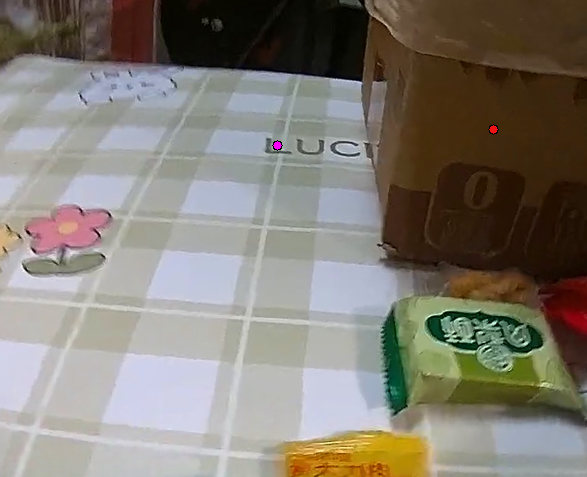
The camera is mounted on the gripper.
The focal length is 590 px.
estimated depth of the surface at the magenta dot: 0.347 m.
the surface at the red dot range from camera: 0.231 m.
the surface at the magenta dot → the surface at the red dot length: 0.146 m.
